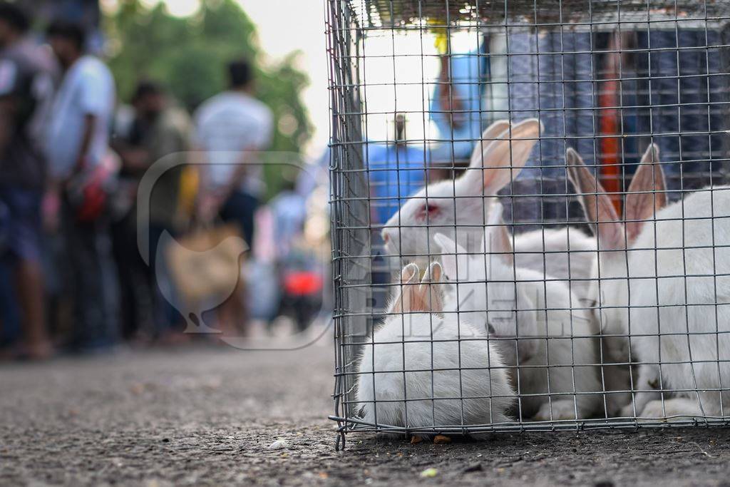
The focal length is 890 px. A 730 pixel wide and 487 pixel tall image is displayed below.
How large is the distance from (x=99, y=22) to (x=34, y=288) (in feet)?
10.9

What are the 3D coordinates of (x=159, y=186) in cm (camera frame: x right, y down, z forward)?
(-166, -46, 719)

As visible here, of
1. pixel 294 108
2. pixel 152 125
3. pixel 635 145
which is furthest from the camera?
pixel 294 108

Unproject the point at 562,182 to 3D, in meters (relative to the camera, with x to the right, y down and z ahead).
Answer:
(0.74, -0.23, 3.33)

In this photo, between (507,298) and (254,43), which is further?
(254,43)

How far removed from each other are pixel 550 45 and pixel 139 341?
5.20 meters

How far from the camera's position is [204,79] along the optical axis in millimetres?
26234

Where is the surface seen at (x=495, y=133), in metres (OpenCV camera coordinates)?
(0.43, -0.36, 2.94)

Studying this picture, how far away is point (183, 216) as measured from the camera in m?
7.19

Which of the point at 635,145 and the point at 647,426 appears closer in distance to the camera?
the point at 647,426

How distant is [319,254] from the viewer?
1121 cm

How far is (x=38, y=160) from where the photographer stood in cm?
603

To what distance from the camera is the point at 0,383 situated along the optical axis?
4562 millimetres

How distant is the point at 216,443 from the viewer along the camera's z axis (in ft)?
7.89

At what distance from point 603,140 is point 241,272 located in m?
4.47

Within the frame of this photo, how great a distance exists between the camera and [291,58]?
30.8 meters

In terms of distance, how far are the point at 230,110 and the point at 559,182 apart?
14.5 ft

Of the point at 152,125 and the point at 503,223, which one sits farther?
the point at 152,125

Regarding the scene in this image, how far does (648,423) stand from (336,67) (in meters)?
1.19

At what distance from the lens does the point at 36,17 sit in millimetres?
11289

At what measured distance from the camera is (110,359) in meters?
6.07

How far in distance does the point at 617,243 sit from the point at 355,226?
2.60 feet

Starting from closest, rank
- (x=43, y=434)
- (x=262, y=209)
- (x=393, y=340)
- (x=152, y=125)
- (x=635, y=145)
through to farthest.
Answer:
1. (x=393, y=340)
2. (x=43, y=434)
3. (x=635, y=145)
4. (x=152, y=125)
5. (x=262, y=209)
